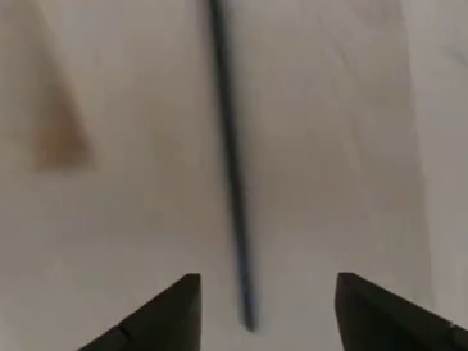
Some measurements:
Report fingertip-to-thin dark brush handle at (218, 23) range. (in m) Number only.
0.072
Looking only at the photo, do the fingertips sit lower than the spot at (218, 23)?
yes
